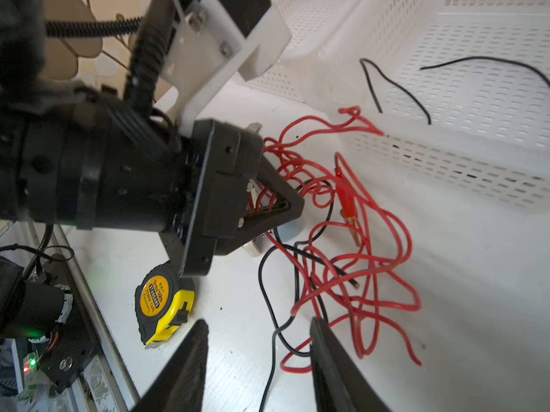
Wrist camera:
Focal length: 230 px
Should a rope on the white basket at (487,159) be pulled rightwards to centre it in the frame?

No

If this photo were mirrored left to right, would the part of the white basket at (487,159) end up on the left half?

Yes

